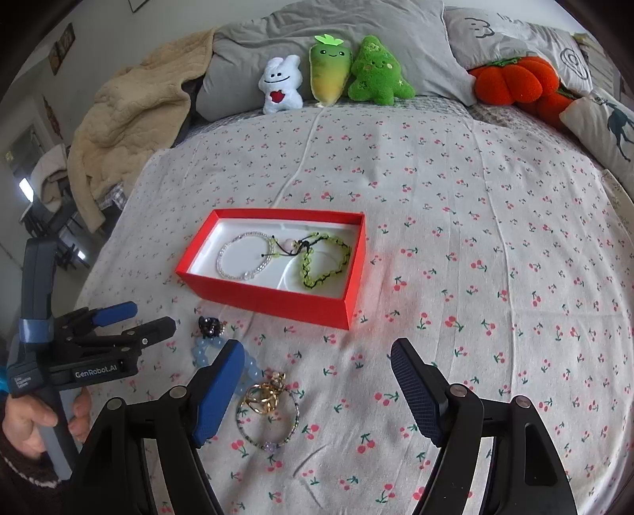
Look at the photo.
Input: Tell me the distance between pixel <266, 380> and pixel <415, 434>. I need it in centimetres.
Output: 13.4 cm
Input: Tell me the distance between pixel <245, 115> and pixel <270, 305>. I need it in centimetres.
Output: 69.4 cm
Input: Tell me the distance between pixel <298, 79> and pixel <279, 96>. I need it in centimetres.
Output: 7.4 cm
